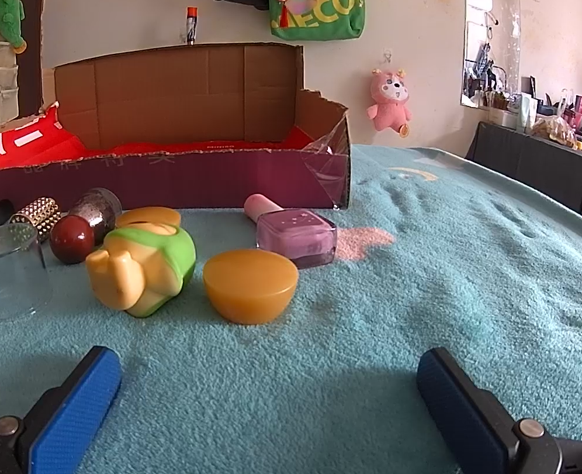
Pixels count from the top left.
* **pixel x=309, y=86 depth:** 1245mm
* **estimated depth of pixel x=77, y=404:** 72mm
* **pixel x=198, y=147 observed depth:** 456mm
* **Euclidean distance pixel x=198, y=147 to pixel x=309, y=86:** 921mm
